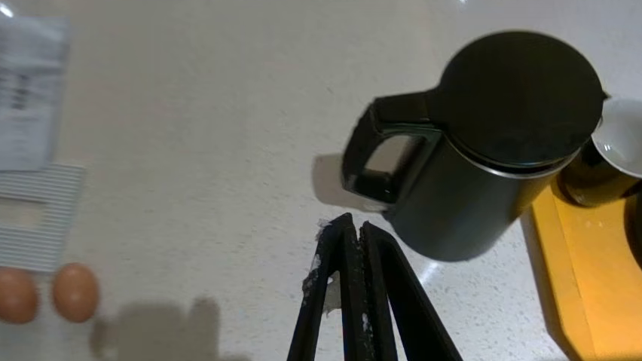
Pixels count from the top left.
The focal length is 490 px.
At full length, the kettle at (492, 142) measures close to nine inches.
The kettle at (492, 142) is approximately five inches in width.
